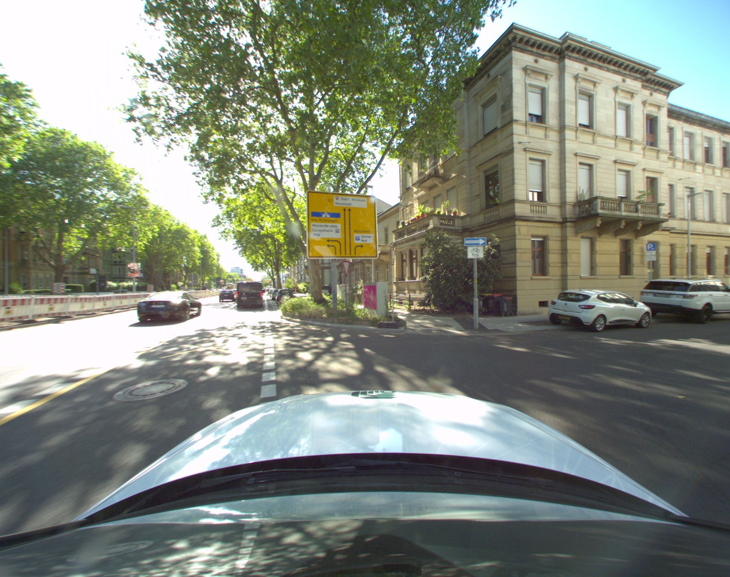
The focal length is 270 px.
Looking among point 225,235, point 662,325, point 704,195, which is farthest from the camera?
point 225,235

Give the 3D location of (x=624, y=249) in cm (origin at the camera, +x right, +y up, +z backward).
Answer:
(1475, 214, -1584)

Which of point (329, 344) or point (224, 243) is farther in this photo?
point (224, 243)

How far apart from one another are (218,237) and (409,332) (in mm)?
43210

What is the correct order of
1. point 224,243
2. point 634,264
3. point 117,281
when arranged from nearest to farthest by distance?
point 634,264, point 224,243, point 117,281

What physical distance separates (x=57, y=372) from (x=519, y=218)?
16.3 m

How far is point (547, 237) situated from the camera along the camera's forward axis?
14123 mm

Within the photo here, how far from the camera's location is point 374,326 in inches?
410

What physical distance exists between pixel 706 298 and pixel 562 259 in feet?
17.2

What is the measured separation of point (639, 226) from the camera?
14.1 metres

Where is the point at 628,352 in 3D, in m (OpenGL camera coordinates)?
(6.03, -1.52, -6.37)

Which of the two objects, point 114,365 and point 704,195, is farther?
point 704,195

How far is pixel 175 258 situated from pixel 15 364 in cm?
7318

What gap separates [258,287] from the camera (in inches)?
870

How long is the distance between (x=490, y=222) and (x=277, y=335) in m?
12.1

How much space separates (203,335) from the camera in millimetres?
9061

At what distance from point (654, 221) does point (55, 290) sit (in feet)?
196

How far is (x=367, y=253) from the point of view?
1323cm

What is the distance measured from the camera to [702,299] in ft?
37.0

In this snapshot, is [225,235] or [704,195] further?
[225,235]

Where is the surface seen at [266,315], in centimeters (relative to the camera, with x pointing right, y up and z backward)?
(-631, -171, -1654)

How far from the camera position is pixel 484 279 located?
13409 millimetres

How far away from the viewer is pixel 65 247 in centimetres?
4099
